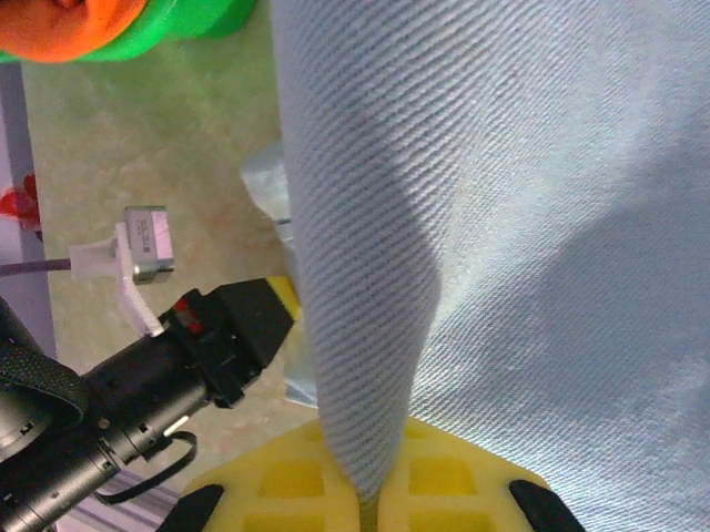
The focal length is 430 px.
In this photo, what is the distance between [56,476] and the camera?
201 millimetres

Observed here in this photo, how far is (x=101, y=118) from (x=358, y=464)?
1.417 feet

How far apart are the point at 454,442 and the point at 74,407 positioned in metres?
0.197

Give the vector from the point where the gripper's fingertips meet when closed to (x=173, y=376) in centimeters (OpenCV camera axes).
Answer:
(-10.3, 2.4, 14.4)

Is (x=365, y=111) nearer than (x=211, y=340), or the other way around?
(x=365, y=111)

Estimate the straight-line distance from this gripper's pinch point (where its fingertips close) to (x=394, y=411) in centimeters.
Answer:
2.6

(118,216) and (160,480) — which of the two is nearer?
(160,480)

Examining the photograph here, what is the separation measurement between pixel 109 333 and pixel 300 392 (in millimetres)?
239

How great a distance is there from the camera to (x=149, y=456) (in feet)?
0.767

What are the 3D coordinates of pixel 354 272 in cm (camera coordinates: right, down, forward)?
(-0.1, 0.1, 6.5)

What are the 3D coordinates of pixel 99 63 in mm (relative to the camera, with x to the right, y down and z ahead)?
(-230, -181, 380)

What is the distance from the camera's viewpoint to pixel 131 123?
375mm

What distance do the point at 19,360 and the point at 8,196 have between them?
437 mm

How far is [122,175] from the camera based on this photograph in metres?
0.390

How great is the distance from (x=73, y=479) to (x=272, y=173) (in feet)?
0.624

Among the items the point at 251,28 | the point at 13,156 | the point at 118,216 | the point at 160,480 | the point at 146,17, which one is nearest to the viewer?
the point at 146,17

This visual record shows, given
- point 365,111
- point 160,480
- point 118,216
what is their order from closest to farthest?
1. point 365,111
2. point 160,480
3. point 118,216

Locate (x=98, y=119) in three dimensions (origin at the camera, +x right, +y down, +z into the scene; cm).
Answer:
(-23.9, -13.6, 39.3)

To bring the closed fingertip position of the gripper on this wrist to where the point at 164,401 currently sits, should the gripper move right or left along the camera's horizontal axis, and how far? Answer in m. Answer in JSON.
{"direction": "left", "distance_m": 0.107}

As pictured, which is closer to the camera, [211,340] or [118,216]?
[211,340]

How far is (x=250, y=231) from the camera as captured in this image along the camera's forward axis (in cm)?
33.7

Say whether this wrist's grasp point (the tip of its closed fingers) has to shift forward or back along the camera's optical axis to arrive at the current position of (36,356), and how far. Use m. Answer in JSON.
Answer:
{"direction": "forward", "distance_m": 0.089}

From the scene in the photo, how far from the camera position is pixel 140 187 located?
383 mm

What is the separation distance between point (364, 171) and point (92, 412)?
222 mm

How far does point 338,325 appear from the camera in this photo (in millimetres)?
67

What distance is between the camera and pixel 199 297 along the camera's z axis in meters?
0.241

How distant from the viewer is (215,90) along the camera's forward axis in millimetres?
329
